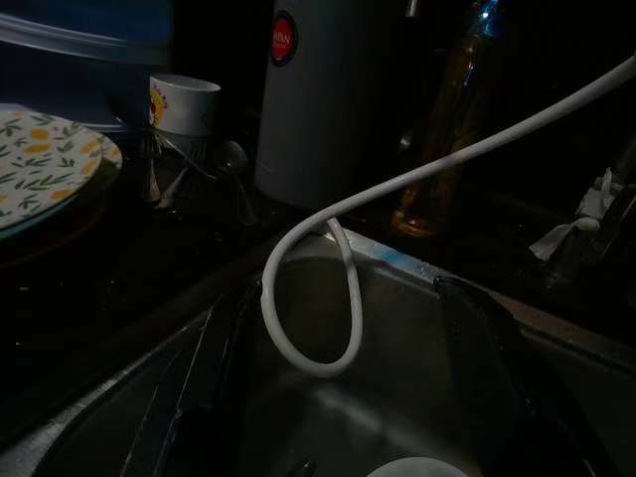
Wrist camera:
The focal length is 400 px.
- depth order the surface at (141, 326) vs the surface at (497, 15) - farther: the surface at (497, 15)
- distance the surface at (570, 97) to the surface at (497, 15): 12cm
- more distant of the surface at (570, 97) / the surface at (452, 116): the surface at (452, 116)
- viewer distance to the surface at (363, 81): 38cm
- the surface at (334, 314) depth value: 41cm
